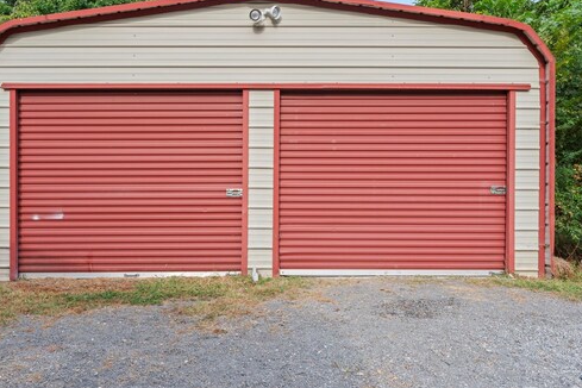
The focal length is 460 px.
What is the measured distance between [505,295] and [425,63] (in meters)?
2.90

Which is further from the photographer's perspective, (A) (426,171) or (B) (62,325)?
(A) (426,171)

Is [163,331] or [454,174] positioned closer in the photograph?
[163,331]

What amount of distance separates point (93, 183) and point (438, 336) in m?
4.34

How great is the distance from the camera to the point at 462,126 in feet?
19.6

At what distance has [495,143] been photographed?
19.6ft

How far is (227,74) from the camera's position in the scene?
568 centimetres

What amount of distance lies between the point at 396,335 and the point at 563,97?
16.7 ft

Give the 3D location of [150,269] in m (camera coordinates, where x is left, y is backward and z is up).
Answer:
(1.77, -5.67, -0.95)

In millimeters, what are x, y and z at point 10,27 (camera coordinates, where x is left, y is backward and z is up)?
(3374, -5366, 1994)

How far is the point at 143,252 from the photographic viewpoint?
567cm

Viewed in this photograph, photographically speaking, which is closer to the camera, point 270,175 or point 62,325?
point 62,325

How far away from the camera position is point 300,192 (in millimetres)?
5847

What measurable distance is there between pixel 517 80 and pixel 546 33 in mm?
1988

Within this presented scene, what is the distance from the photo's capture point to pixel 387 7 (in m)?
5.73

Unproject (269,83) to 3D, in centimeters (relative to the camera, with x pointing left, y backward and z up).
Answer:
(27, -572, 136)

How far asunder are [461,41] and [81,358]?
17.8 ft

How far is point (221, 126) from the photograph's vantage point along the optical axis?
5.75 metres

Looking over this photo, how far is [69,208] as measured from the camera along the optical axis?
560 cm

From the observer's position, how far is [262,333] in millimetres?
3570

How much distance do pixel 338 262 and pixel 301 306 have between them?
155cm
